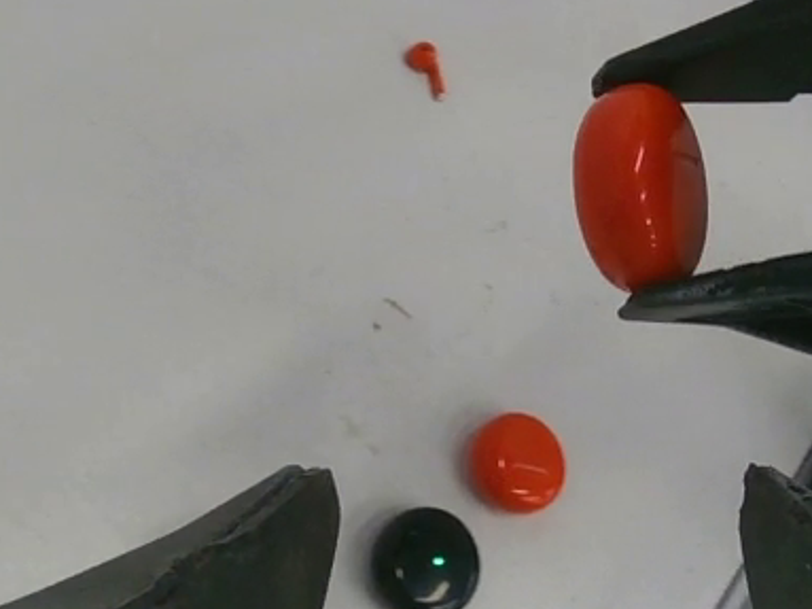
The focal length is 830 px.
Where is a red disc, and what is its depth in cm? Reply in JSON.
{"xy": [639, 155], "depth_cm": 17.7}
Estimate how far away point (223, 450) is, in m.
0.333
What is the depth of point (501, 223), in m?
0.458
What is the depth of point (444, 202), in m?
0.439
